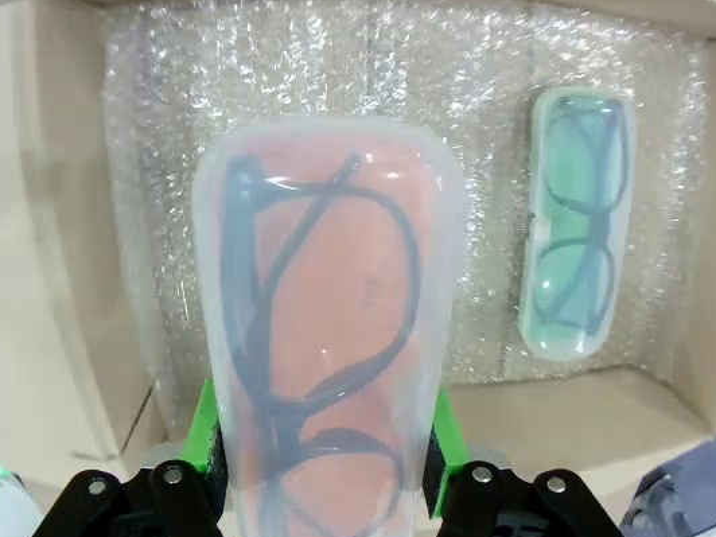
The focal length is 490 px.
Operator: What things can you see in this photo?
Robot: There are two translucent cases with glasses inside, a cardboard box lined with bubble wrap, and a black and green gripper.
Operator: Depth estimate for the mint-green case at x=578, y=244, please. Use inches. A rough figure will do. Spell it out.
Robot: Ten inches.
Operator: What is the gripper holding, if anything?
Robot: A pink glasses case
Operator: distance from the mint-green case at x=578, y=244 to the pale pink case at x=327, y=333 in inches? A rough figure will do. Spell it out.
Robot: Eight inches.
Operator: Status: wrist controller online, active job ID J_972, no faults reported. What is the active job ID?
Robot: The active job ID is J_972.
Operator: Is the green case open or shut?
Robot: The green case is shut.
